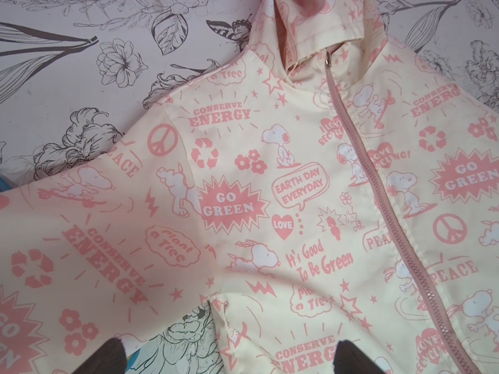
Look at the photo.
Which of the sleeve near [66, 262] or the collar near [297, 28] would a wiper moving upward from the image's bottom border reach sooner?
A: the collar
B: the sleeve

B: the sleeve

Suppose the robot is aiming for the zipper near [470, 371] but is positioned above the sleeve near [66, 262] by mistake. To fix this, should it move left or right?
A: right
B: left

A: right

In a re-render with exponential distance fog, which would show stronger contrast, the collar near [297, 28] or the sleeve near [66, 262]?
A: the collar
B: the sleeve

B: the sleeve

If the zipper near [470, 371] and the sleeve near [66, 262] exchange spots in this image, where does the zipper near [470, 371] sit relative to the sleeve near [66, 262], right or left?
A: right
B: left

B: left

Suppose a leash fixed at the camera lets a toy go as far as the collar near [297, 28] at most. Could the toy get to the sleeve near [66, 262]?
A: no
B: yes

B: yes

